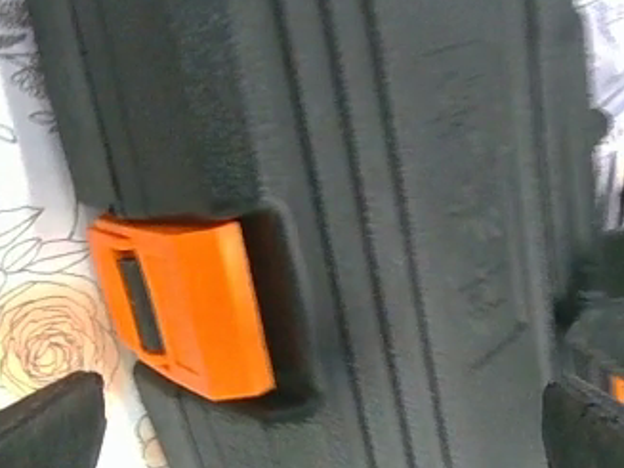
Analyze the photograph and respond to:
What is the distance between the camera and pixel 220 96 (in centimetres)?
13.2

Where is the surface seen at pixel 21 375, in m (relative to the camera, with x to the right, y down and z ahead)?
(-0.070, 0.034, 0.178)

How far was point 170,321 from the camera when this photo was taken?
155mm

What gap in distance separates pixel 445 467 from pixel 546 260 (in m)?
0.067

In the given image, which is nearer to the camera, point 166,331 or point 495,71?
point 166,331

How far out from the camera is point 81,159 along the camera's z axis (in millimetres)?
164

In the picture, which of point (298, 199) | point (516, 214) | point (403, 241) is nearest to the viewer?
point (298, 199)

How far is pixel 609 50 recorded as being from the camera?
35.8 cm

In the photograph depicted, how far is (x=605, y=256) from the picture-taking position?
0.971ft

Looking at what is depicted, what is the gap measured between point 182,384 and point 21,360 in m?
0.041

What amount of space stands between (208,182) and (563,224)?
12.0 cm

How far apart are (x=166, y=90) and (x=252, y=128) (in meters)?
0.017

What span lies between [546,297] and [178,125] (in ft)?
0.403

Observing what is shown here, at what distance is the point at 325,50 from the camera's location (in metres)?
0.146

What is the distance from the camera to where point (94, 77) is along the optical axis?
5.86 inches

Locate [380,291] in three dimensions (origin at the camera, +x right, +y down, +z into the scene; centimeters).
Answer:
(1.5, 1.3, 16.1)

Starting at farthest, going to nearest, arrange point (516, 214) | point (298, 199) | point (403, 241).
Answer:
point (516, 214), point (403, 241), point (298, 199)

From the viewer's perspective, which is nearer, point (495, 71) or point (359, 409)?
point (359, 409)

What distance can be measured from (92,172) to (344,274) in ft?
0.190

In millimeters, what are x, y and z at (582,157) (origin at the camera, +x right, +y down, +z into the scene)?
(80, -22, 217)

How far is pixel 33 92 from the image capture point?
0.578ft

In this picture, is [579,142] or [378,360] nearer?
[378,360]

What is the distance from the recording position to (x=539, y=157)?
203mm
